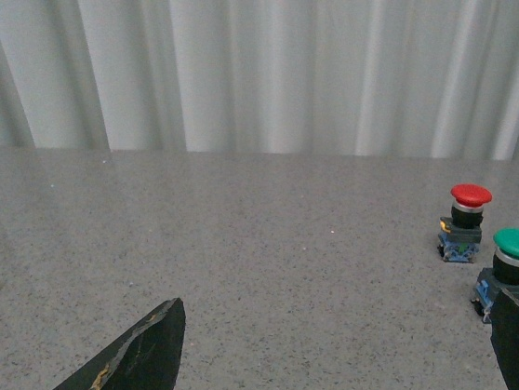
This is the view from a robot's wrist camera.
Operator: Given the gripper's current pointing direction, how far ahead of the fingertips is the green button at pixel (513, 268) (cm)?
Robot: about 15 cm
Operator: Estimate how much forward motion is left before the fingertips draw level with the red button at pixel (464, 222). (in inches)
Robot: about 9 in
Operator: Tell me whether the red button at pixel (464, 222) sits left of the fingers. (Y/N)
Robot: N
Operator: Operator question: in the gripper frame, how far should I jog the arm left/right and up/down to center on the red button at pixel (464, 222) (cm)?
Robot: right by 16 cm and down by 11 cm
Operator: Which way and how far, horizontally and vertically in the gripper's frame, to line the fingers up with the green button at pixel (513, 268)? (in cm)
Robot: right by 16 cm and down by 10 cm
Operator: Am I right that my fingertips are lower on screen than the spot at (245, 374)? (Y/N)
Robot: N
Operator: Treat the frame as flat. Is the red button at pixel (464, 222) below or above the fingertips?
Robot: above
